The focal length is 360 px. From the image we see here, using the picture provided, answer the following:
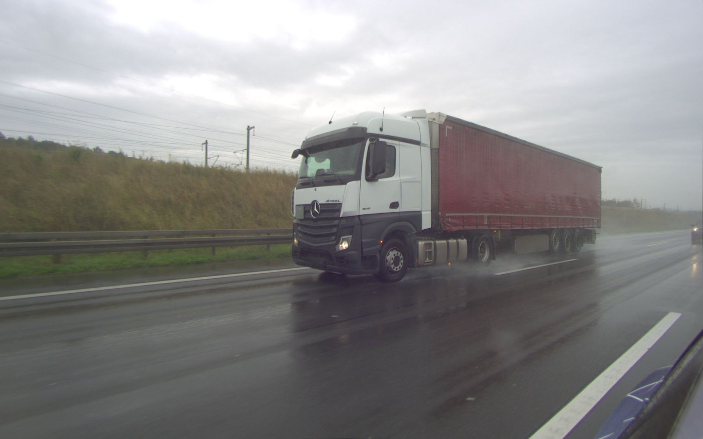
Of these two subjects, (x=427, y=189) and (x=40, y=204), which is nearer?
(x=427, y=189)

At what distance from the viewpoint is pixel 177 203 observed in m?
16.0

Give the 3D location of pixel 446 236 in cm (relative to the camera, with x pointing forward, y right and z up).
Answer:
(907, 249, -51)

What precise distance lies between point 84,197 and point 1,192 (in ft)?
7.67

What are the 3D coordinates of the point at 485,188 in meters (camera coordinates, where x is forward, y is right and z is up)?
(10.39, 3.97, 0.73)

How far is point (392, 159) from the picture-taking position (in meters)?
7.69

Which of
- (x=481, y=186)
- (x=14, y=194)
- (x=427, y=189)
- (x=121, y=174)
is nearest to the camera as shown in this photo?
(x=427, y=189)

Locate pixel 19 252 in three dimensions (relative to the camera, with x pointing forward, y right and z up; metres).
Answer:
(8.62, -7.77, -0.86)

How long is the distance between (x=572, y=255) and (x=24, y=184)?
2062 centimetres

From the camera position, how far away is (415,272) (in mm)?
8363

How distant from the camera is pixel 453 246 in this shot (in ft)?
30.6

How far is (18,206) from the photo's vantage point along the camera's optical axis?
39.3ft

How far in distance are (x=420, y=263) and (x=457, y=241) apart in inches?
53.1

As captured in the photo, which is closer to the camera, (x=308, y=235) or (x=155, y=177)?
(x=308, y=235)

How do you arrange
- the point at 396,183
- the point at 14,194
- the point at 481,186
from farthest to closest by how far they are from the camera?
the point at 14,194 → the point at 481,186 → the point at 396,183

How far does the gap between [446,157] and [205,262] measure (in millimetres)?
7598

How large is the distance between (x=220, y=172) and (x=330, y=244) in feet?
44.7

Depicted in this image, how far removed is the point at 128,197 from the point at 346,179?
11.2 metres

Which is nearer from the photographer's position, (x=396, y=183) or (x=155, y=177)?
(x=396, y=183)

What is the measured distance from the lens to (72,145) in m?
15.5

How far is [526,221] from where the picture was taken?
12190mm

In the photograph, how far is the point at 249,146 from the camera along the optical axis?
37917mm

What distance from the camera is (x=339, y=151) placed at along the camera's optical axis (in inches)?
383
